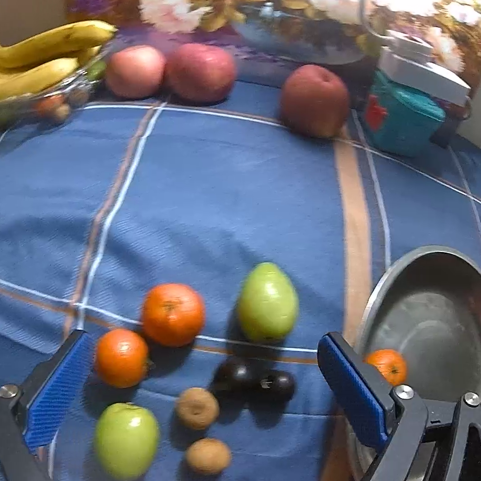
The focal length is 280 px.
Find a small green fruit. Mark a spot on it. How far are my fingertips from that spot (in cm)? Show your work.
Where the fingertips would meet: pixel (202, 323), depth ≈ 13.1 cm
Small green fruit: pixel (267, 305), depth ≈ 15.7 cm
Forward = object depth − fingertip depth = 15.7 − 13.1 = 2.6 cm
Right of the fingertips ≈ 3.8 cm
Down from the fingertips ≈ -0.3 cm
Total distance = √(forward² + right² + down²) = √(2.6² + 3.8² + (-0.3)²) = 4.6 cm
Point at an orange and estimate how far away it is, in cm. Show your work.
Location: (172, 316)
Opposite edges: (141, 315), (204, 315)
Span in pixels = 204 − 141 = 63 px
True span ≈ 3.8 cm
Depth = focal length × true span / span in pixels = 280 × 3.8 / 63 = 16.9 cm
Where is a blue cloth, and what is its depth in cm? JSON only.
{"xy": [49, 232], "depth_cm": 20.9}
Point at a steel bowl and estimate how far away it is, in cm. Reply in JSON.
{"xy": [433, 307], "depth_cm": 18.8}
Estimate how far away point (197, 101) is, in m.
0.275
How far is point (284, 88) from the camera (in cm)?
24.3
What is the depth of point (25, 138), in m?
0.261
